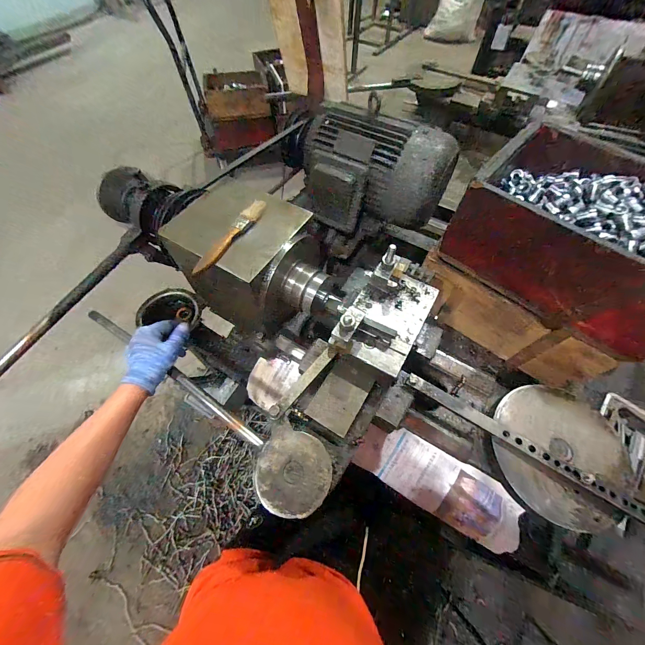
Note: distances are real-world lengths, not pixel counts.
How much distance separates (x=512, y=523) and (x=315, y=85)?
107.5 centimetres

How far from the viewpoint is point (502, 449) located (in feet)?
1.36

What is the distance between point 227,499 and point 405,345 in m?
1.05

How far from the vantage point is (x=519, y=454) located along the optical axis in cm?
40.8

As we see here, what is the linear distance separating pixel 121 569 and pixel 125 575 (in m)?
0.04

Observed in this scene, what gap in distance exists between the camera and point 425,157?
1.811 ft

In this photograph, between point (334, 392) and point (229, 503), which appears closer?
point (334, 392)

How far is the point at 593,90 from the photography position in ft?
2.72

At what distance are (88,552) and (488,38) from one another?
11.528ft

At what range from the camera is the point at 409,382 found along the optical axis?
459 mm

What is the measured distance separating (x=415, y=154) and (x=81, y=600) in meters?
1.72

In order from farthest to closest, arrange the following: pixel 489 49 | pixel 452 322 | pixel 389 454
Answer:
pixel 489 49 > pixel 452 322 > pixel 389 454

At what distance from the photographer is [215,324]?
26.29 inches

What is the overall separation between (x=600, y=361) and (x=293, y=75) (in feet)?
3.18

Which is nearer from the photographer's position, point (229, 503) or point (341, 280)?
point (341, 280)

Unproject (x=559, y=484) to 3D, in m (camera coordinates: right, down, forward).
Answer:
(0.320, 0.218, 0.393)

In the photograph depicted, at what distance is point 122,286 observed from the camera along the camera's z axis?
775 mm

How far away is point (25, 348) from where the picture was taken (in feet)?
1.44

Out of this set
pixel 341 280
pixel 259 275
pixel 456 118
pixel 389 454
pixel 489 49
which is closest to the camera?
pixel 259 275

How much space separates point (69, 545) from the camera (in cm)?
108.0

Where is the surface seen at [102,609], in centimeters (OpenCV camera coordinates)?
(-75.9, 98.8, 100.4)

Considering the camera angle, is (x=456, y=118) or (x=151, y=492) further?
(x=151, y=492)

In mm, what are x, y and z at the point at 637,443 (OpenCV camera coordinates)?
(575, 221, 532)
